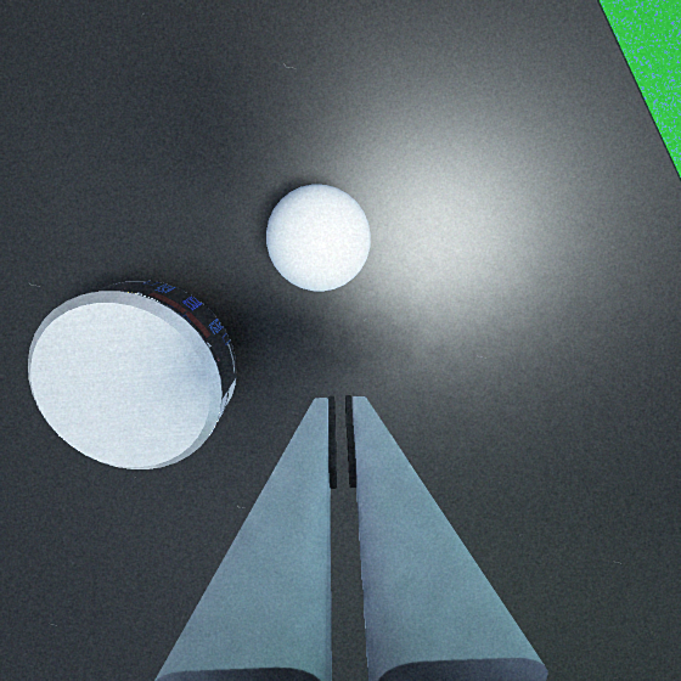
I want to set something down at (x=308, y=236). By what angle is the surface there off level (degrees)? 9°
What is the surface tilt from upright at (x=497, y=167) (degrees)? 90°
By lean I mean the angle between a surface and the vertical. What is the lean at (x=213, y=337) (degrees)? 0°
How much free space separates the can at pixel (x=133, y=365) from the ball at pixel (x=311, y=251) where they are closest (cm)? 4.2 cm
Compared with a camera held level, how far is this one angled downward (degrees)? 72°
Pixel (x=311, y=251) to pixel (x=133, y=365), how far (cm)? 9.2 cm
